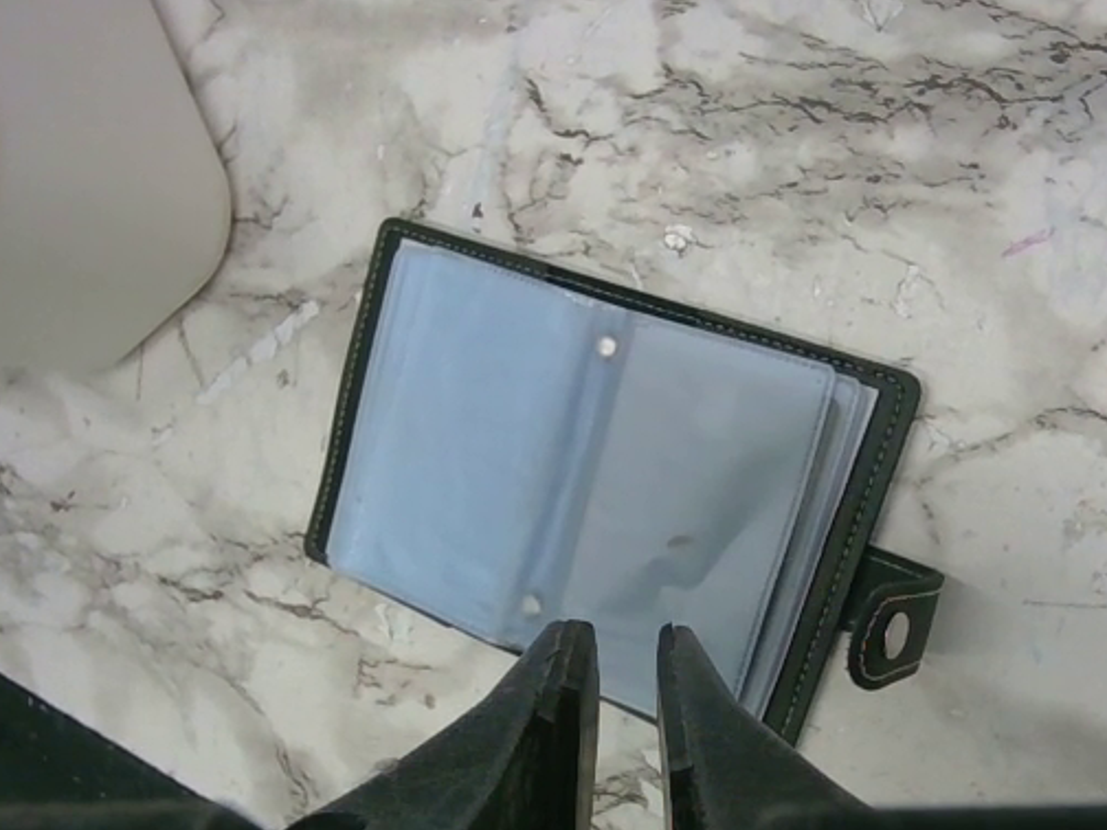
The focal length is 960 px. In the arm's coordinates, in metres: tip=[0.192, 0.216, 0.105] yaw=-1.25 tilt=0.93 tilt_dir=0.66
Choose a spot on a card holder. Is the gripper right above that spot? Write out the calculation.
Card holder: at (609, 464)
Spot straight below the gripper: (781, 597)
Error right in the image ≈ -0.044 m
Error up in the image ≈ 0.033 m
Image right, in the arm's axes = (cos(yaw), sin(yaw)) = (cos(-1.25), sin(-1.25)) = (0.315, -0.949)
Image up, in the arm's axes = (-sin(yaw), cos(yaw)) = (0.949, 0.315)
Move = error right * image right + error up * image up = -0.044 * (0.315, -0.949) + 0.033 * (0.949, 0.315) = (0.017, 0.052) m
Target = tip + move = (0.192, 0.216) + (0.017, 0.052) = (0.209, 0.268) m
Length of the move = sqrt(0.017^2 + 0.052^2) = 0.055 m
Lined up (within 0.02 m)? 0.055 >= 0.02, so no
